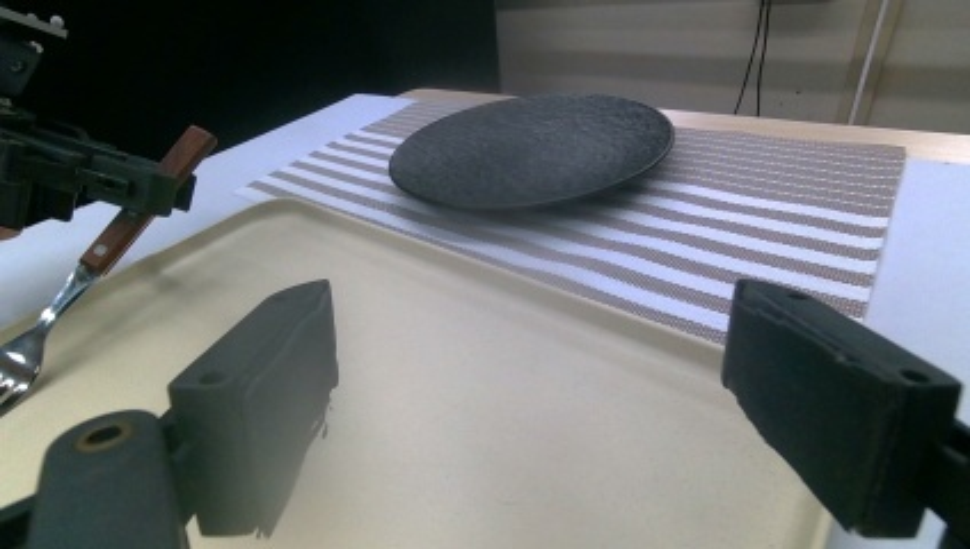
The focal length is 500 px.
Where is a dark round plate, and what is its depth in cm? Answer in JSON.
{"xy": [543, 149], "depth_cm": 38.7}
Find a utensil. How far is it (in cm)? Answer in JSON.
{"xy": [26, 355], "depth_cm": 26.0}
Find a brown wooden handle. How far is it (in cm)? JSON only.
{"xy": [193, 145], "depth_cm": 27.6}
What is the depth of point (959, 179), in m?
0.281
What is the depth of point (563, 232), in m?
0.298
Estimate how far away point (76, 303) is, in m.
0.294
